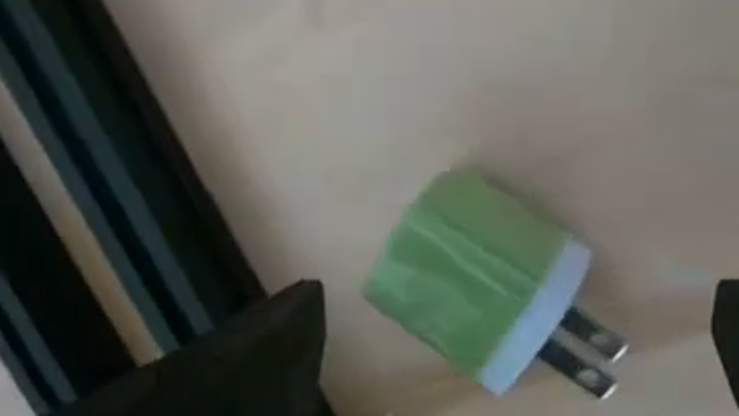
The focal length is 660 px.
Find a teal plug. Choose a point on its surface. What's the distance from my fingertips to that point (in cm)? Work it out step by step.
Where the fingertips would meet: pixel (516, 303), depth ≈ 11.0 cm
Teal plug: pixel (479, 272), depth ≈ 10.8 cm
Forward = object depth − fingertip depth = 10.8 − 11.0 = -0.2 cm
Right of the fingertips ≈ -0.6 cm
Down from the fingertips ≈ -0.5 cm
Distance = √(forward² + right² + down²) = √((-0.2)² + (-0.6)² + (-0.5)²) = 0.8 cm
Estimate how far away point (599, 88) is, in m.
0.118
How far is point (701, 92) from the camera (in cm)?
11.3
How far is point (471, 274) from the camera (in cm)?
10.8
